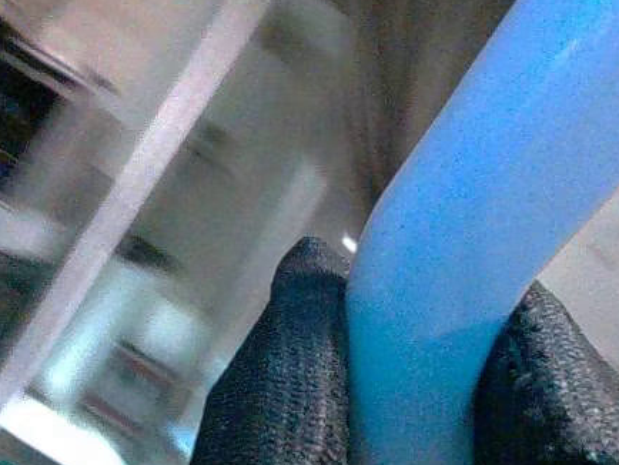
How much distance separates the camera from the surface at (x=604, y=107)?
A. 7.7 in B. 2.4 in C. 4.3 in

B

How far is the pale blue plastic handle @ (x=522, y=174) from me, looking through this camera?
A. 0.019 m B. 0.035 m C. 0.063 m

C

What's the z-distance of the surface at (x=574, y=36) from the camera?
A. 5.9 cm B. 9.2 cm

A

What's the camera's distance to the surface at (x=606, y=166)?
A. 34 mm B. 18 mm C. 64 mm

C

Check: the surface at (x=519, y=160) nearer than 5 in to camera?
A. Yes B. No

A

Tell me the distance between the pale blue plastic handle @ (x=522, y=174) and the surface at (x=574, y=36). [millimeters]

16 mm

